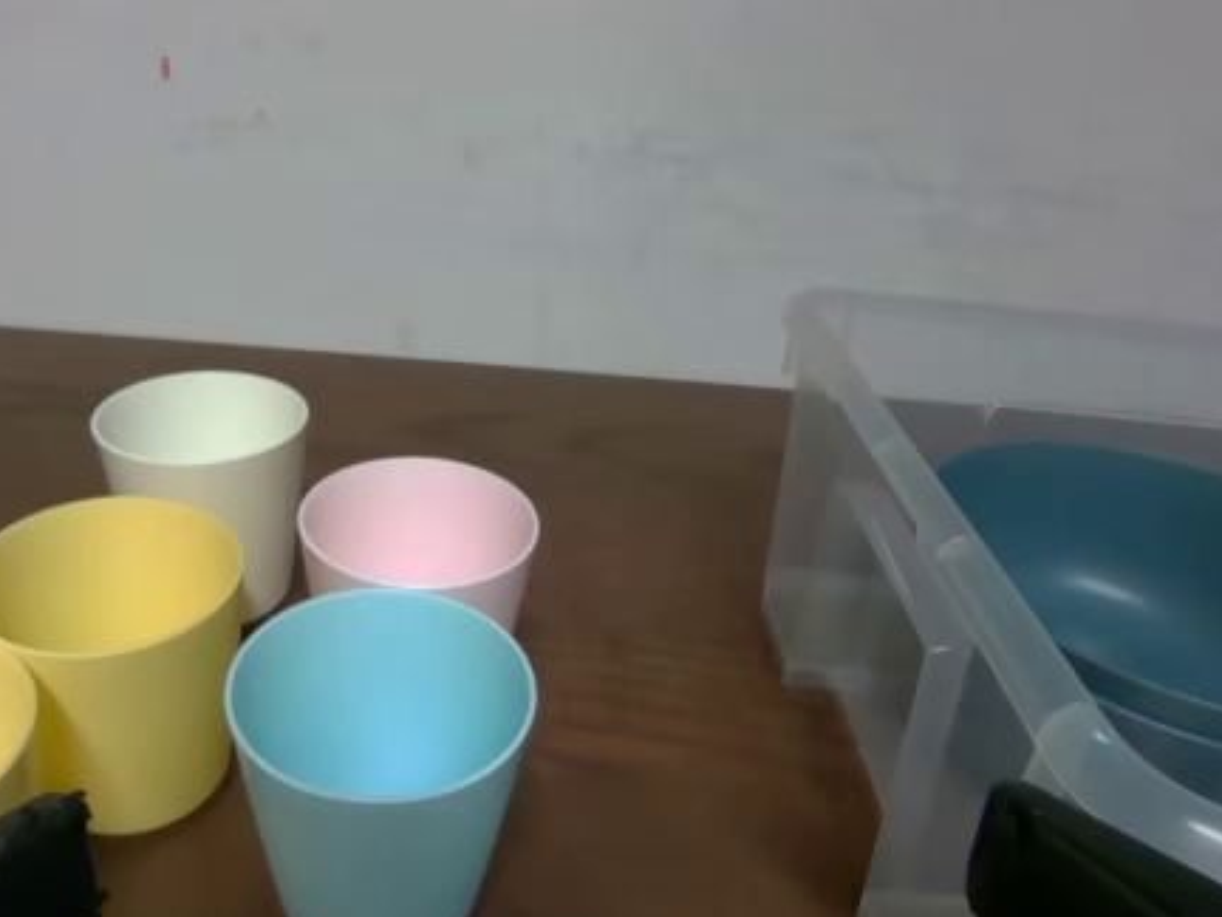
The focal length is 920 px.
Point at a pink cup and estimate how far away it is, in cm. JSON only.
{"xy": [411, 522], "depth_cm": 36.9}
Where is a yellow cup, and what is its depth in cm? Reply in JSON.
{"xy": [97, 590], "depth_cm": 31.3}
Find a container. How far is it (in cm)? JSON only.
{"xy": [940, 380], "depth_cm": 36.8}
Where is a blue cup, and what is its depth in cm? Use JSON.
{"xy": [380, 683], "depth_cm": 27.9}
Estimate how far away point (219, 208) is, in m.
0.56
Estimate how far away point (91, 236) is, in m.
0.57
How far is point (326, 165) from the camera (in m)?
0.54
